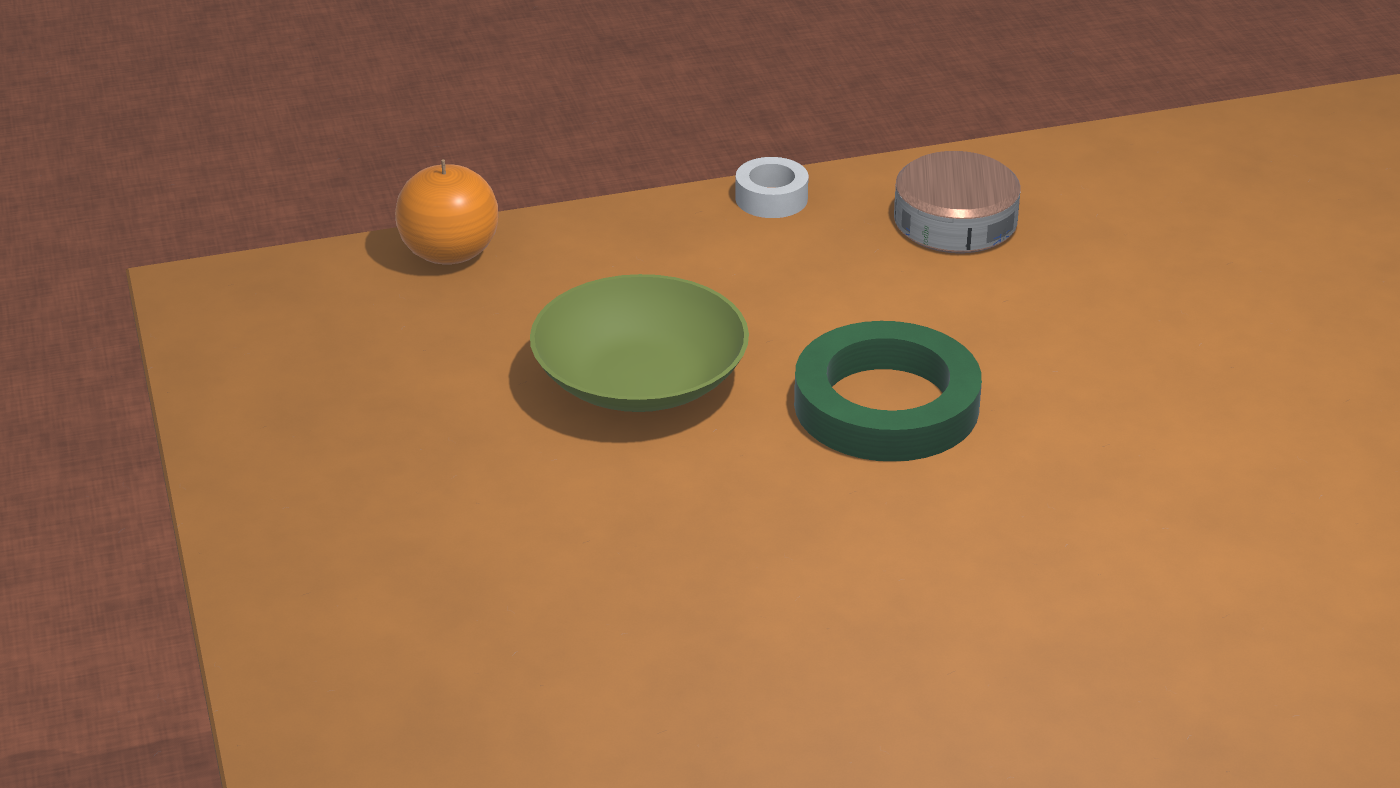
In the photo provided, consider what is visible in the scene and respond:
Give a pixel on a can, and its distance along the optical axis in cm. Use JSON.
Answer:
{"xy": [956, 201], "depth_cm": 165.1}

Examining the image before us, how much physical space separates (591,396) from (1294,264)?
0.50m

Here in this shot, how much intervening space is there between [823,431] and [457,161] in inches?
75.76

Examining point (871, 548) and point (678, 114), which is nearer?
point (871, 548)

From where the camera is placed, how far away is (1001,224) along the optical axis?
1657 millimetres

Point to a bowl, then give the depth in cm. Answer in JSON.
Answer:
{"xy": [639, 341], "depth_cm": 157.3}

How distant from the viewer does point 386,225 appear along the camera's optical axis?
10.519 feet

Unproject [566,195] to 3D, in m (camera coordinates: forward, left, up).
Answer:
(3.266, 0.178, 0.264)

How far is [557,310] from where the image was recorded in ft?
5.11

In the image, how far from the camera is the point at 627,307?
5.188 feet

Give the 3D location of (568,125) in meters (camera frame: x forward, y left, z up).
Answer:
(3.415, 0.183, 0.374)

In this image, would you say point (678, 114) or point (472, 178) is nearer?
point (472, 178)

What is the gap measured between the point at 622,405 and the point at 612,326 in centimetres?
10.8

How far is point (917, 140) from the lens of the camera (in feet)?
11.10

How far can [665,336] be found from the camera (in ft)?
5.16

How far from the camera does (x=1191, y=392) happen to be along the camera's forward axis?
1.53 meters

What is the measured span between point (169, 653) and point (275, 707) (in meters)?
1.28

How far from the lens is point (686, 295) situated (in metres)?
1.58

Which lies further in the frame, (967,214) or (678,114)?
(678,114)
